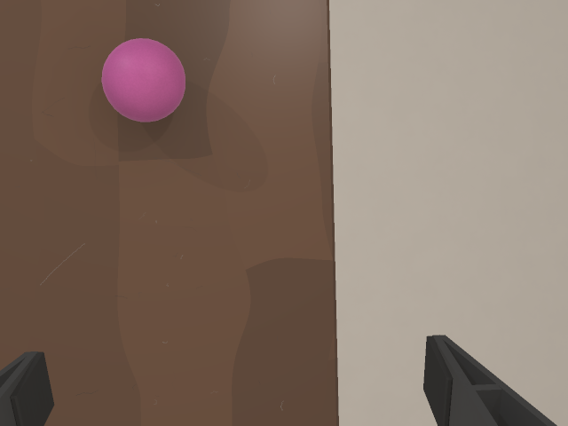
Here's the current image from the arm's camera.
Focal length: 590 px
The distance from the camera to the ball at (144, 80) is 27.1 cm.
Out of the spot at (67, 149) and the spot at (488, 136), the one further from the camera is the spot at (488, 136).
The depth of the spot at (552, 122) minus the depth of the spot at (145, 304) comes out to 104.8 cm.
In camera coordinates, the spot at (567, 412) has a depth of 136.0 cm.
In this image, the depth of the spot at (92, 115) is roughly 30.5 cm.
Seen from the camera, the spot at (342, 249) lies at a depth of 126.7 cm.
The distance separating the ball at (144, 80) and the spot at (552, 122) is roughly 128.8 cm.
Going straight from the spot at (567, 412) to the spot at (145, 304) covers 133.8 cm.
